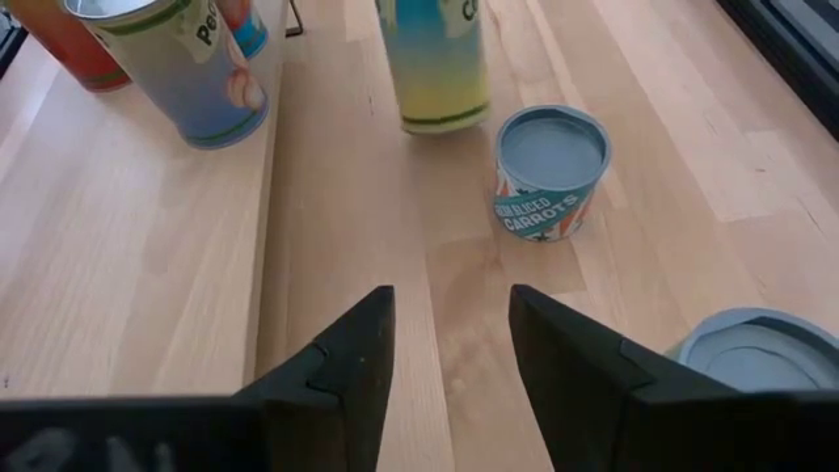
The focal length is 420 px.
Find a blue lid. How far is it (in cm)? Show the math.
Location: (555, 148)
Opposite edges: (497, 148), (610, 148)
Size in the image = 610 - 497 = 113 px
Physical size ≈ 6.4 cm
Distance = focal length · physical size / size in the image = 420 · 6.4 / 113 = 23.8 cm
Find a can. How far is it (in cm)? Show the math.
Location: (429, 26)
Opposite edges: (391, 68), (483, 57)
Size in the image = √((483 - 391)² + (68 - 57)²) = 93 px
Physical size ≈ 6.1 cm
Distance = focal length · physical size / size in the image = 420 · 6.1 / 93 = 27.5 cm
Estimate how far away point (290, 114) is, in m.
0.37
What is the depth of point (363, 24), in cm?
42.3
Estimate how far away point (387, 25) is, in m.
0.26
